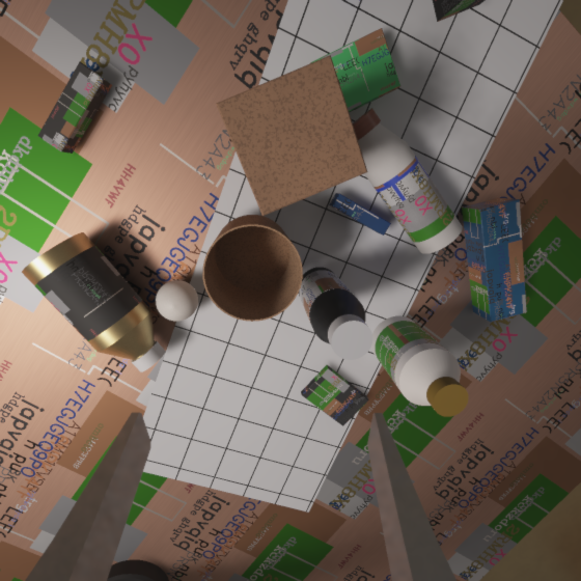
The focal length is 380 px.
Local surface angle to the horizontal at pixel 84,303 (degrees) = 8
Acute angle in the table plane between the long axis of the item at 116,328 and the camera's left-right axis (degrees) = 56
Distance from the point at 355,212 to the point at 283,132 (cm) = 17
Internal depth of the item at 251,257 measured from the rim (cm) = 9
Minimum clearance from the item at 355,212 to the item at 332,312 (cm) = 6
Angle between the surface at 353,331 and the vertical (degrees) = 90
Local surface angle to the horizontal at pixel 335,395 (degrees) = 0
